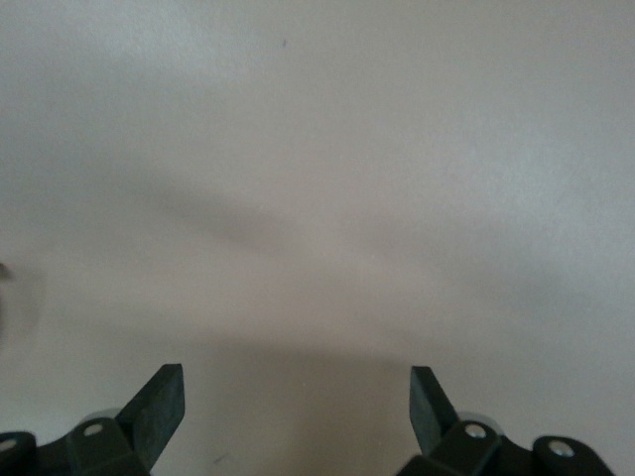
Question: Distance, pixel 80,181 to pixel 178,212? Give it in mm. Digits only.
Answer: 81

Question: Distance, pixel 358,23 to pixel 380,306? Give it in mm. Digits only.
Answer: 221

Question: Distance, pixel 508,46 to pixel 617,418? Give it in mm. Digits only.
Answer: 348

